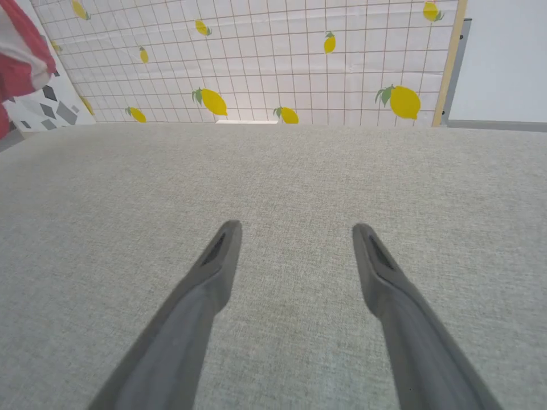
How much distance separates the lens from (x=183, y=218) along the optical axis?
0.220 m

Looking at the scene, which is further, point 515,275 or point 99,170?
point 99,170

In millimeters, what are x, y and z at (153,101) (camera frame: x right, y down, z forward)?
(-399, -347, 943)

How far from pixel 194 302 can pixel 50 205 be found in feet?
0.875

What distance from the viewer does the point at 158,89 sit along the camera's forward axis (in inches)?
35.74

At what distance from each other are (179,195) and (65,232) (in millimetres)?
93

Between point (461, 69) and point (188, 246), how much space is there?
2.903 ft

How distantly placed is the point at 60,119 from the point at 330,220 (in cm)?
134.8

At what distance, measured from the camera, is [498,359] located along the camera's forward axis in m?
0.122

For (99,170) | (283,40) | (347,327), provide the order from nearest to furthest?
(347,327) → (99,170) → (283,40)

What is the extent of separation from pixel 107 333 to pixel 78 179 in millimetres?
206

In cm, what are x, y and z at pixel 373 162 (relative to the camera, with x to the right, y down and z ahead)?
(9.0, -3.9, 25.1)

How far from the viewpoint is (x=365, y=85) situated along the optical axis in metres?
0.693

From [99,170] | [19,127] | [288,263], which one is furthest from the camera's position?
[19,127]

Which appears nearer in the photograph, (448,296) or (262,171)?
(448,296)

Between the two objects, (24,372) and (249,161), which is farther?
(249,161)

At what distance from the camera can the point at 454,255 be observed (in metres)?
0.166

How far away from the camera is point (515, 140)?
261 mm

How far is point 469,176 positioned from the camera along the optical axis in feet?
0.720

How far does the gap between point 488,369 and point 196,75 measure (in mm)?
906

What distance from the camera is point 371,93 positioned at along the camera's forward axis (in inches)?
27.58

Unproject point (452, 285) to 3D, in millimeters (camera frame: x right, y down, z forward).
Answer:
(100, 45, 153)

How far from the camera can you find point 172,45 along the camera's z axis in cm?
79.4
